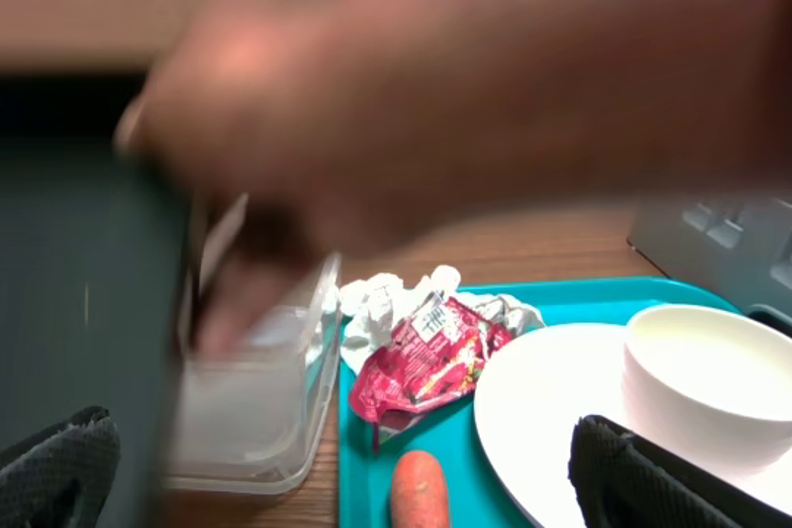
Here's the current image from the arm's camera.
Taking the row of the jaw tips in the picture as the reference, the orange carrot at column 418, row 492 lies below it.
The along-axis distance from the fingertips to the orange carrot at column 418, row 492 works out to 9 centimeters.
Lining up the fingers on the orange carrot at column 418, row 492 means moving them 4 centimeters right and 13 centimeters down.
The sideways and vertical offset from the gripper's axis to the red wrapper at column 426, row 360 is 5 centimeters right and 13 centimeters down.
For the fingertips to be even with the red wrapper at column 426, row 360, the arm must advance 19 centimeters.
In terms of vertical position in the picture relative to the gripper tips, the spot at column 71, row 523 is further down.
